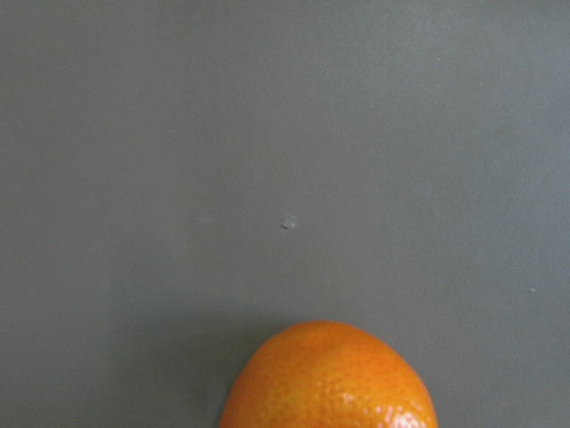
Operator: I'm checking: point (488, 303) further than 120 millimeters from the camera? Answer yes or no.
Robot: yes
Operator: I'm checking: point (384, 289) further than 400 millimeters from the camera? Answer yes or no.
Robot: no
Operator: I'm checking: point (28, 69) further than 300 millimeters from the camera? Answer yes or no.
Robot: no
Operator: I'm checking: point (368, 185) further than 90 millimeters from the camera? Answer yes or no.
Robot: yes
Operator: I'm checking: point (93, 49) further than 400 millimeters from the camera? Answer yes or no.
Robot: no
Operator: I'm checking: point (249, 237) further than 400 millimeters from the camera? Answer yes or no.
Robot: no
